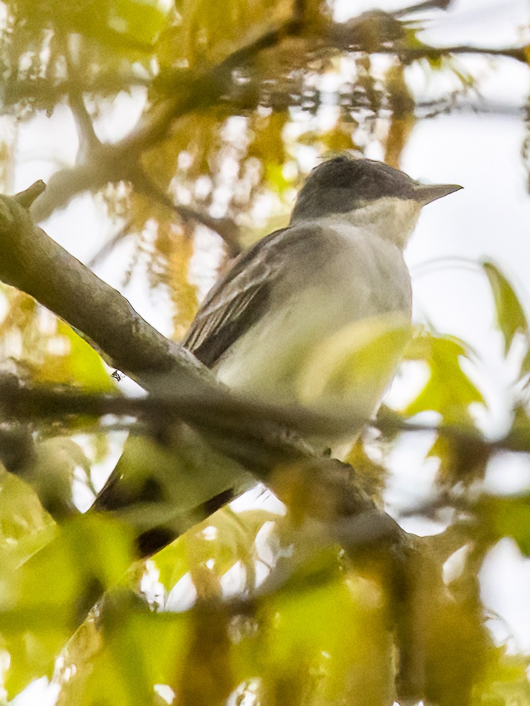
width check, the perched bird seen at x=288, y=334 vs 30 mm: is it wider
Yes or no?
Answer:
yes
